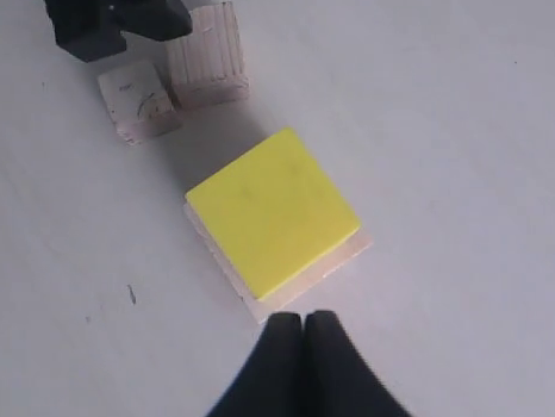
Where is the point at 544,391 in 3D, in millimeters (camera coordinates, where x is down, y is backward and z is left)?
(123, -396, -180)

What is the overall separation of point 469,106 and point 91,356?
0.320 m

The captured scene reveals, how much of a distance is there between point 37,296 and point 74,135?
0.115 metres

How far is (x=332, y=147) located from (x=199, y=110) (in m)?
0.101

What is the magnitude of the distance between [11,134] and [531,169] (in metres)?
0.374

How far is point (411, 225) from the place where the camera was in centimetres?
41.5

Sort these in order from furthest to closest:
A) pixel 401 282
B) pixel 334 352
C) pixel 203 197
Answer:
pixel 401 282 → pixel 203 197 → pixel 334 352

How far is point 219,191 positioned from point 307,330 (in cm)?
17.3

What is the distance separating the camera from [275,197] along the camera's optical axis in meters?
0.273

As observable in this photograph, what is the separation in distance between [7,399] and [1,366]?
0.072 ft

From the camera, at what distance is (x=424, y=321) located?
0.404 metres

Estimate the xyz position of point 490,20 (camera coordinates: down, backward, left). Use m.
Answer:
(-0.142, -0.439, -0.161)

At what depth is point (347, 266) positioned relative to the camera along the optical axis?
41.1cm

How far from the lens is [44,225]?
41.6 cm

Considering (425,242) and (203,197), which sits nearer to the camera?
(203,197)

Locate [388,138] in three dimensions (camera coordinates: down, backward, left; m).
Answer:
(-0.051, -0.425, -0.081)

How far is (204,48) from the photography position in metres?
0.383

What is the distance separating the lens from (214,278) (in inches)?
16.15

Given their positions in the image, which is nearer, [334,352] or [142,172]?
[334,352]

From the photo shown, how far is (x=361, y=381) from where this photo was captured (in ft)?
0.289

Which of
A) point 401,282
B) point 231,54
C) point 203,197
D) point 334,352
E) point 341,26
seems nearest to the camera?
point 334,352

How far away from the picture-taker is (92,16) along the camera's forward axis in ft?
0.907

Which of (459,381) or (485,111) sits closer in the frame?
(459,381)
